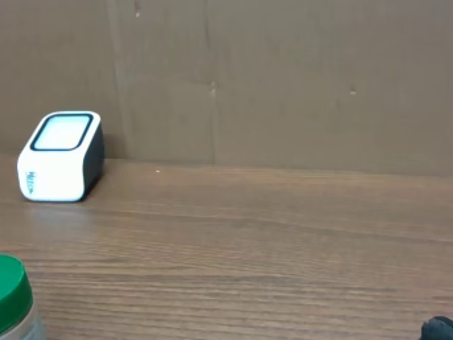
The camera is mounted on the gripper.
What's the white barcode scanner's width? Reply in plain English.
The real width of the white barcode scanner is roughly 11.1 centimetres.

